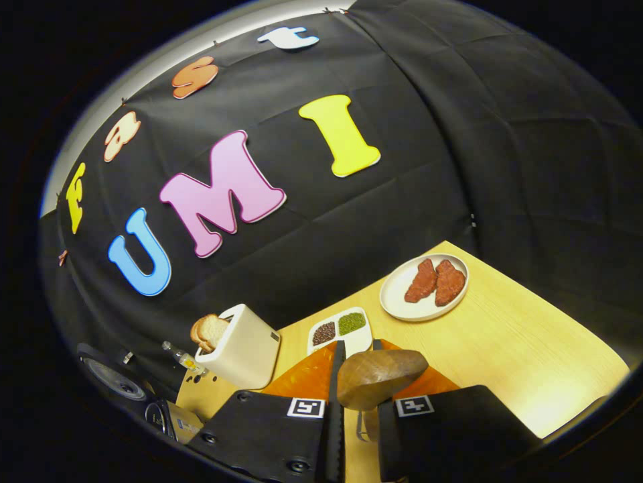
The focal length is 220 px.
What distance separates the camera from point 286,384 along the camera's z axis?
8.0cm

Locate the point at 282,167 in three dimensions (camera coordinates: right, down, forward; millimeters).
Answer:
(-118, -241, 581)

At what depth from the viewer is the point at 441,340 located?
286mm

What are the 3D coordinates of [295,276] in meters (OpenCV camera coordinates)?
(-0.086, 0.125, 0.665)

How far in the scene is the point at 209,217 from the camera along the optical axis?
582 millimetres

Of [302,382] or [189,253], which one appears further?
[189,253]

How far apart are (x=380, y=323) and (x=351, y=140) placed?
58.1cm

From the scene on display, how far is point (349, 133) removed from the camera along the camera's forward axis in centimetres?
58.2

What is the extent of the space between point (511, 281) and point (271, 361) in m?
0.585

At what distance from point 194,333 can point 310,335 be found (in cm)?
28.9

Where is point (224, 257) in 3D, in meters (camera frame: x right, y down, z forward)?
(-0.305, 0.055, 0.618)

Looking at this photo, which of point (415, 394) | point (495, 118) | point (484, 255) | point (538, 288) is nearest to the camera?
point (415, 394)

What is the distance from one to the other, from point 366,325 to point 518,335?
30.6cm

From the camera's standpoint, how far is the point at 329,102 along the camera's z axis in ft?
1.784

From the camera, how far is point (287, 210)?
2.006ft

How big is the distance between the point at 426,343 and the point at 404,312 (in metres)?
0.098

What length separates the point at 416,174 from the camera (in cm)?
64.1

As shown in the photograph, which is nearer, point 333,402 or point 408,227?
point 333,402

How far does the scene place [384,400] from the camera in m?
0.065

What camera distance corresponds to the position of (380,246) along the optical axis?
2.241 feet

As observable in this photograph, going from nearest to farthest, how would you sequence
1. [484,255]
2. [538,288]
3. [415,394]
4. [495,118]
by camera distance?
1. [415,394]
2. [495,118]
3. [538,288]
4. [484,255]

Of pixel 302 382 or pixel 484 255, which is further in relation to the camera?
pixel 484 255

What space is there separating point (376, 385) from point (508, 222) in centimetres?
81.2
